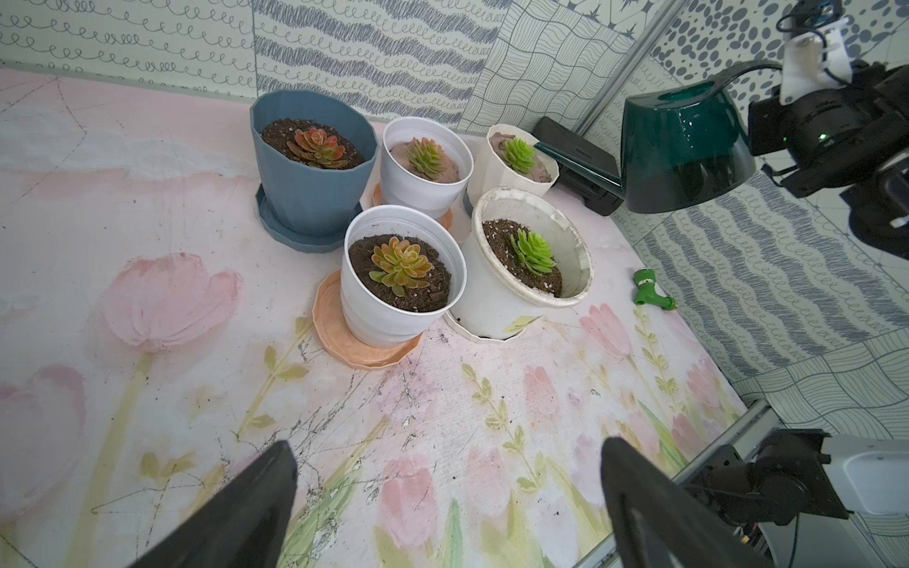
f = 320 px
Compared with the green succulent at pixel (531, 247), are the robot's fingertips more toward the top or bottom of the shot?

bottom

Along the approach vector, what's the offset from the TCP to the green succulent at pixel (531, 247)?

31.2 centimetres

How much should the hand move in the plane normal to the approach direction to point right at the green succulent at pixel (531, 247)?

10.5 centimetres right / 6.3 centimetres down

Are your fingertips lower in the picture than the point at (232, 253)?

yes

